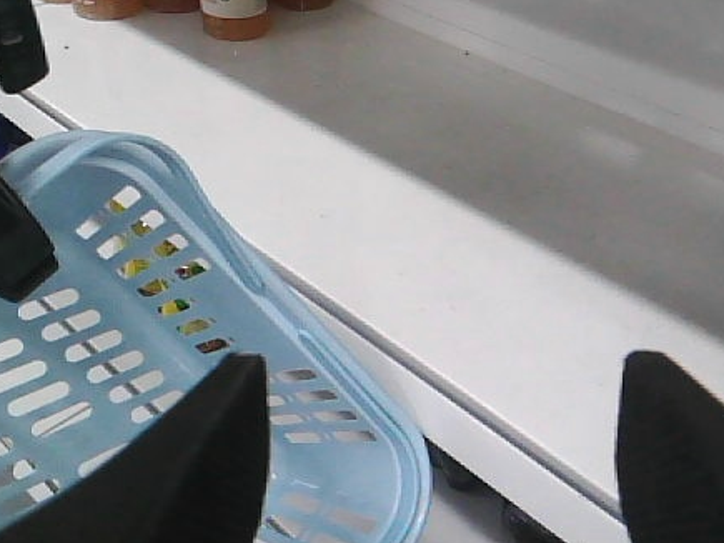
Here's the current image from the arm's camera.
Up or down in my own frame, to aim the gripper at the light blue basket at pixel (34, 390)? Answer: down
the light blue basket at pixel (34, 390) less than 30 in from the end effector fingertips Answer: yep
